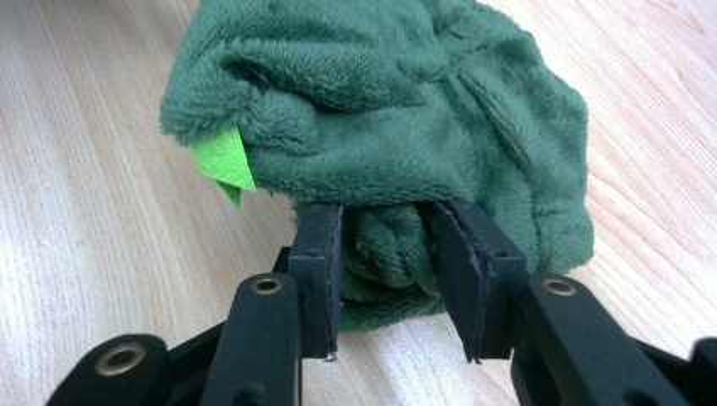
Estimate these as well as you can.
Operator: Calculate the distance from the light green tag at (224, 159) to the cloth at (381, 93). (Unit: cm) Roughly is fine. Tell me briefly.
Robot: Best guess: 4 centimeters.
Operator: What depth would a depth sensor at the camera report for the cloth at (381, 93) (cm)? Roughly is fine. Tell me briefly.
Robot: Somewhere near 9 centimeters.
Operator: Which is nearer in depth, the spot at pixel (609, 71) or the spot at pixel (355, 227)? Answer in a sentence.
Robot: The spot at pixel (355, 227) sits closer.
